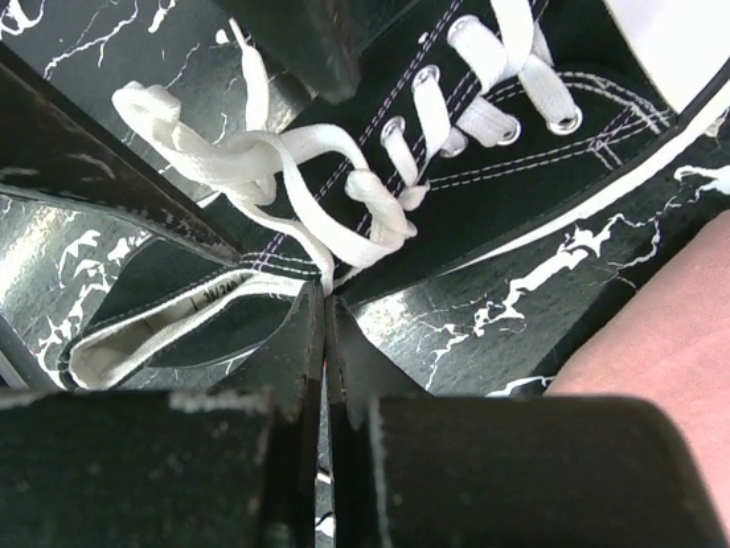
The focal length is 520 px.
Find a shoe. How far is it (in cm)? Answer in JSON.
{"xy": [556, 66], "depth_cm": 14.1}
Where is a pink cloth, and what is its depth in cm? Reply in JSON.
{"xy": [673, 351], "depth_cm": 15.9}
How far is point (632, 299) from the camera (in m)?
0.17
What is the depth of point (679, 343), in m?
0.16
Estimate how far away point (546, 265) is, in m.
0.19
